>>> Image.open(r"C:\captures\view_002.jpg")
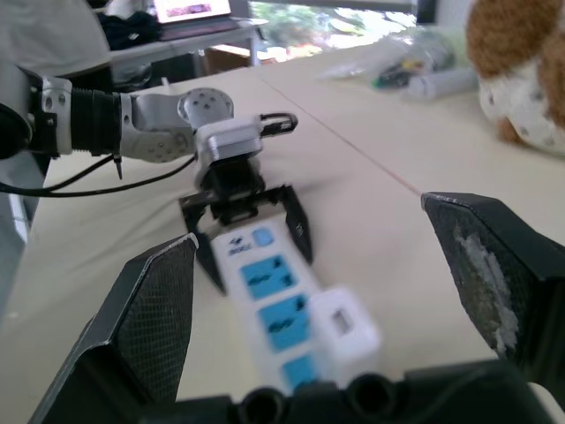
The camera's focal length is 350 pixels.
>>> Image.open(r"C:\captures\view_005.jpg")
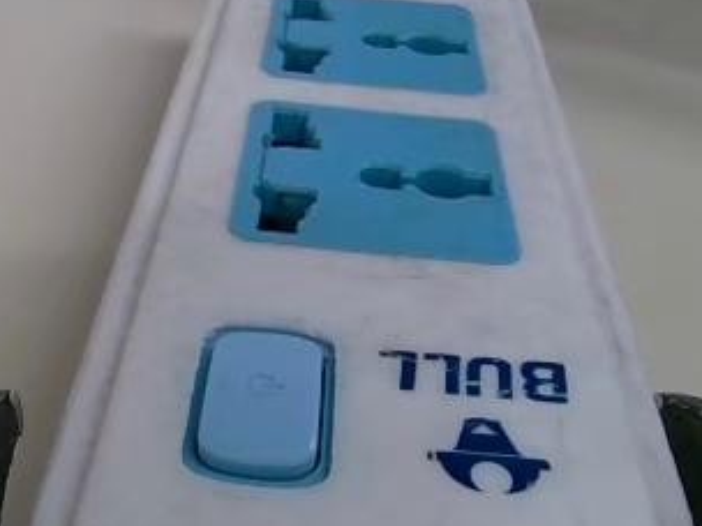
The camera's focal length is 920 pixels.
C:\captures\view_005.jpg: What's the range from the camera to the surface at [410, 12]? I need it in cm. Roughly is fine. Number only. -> 16
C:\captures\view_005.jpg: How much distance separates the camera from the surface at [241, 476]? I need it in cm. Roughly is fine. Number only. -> 8
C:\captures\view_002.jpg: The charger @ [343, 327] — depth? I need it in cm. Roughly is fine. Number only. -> 18
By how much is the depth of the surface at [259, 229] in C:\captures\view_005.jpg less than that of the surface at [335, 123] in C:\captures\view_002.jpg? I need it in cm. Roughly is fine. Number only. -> 38
